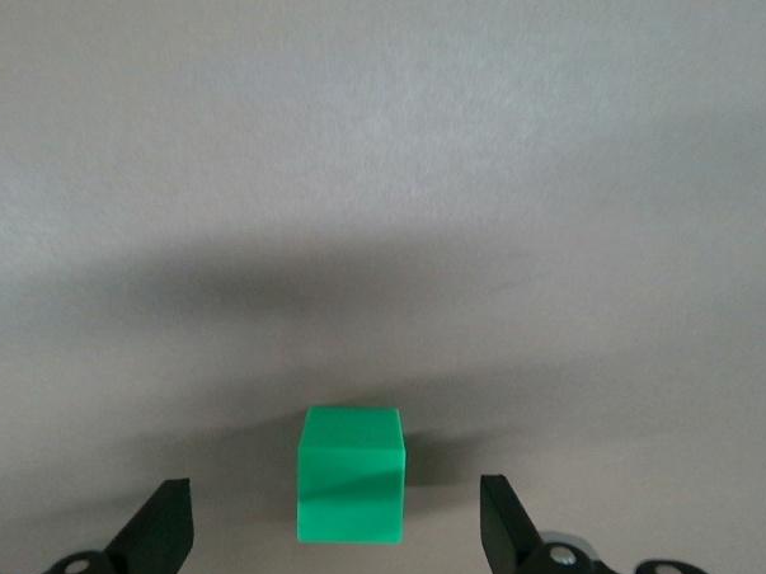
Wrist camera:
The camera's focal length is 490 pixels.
### what's the side-to-side gap from the fingers to the bright green cube
Give it in millimeters. Tell me briefly.
6 millimetres to the right, approximately.

### Need depth of the bright green cube from the camera. Give it in millimeters. Answer in a sentence.
That's 149 millimetres.

